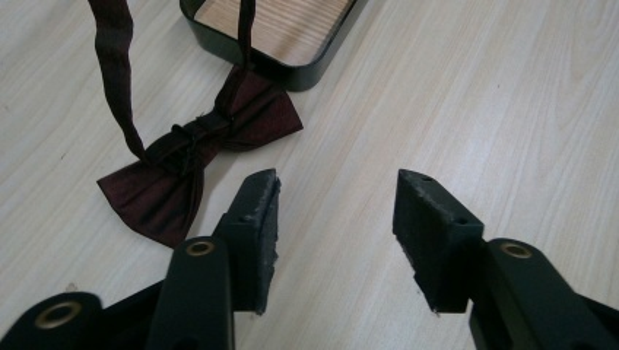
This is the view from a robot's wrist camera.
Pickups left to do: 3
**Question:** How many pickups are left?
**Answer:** 3 pickups

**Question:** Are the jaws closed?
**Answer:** No, there is a wide gap between the jaws.

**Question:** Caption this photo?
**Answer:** An open gripper above a pale wooden surface with a dark red bow tie and a dark-rimmed tray.

**Question:** How much distance separates the camera from the spot at pixel <565, 32> (millimetres)? Just the number.
**Answer:** 239

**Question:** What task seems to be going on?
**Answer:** The gripper seems to be about to pick up the bow tie, perhaps to put it in the tray.

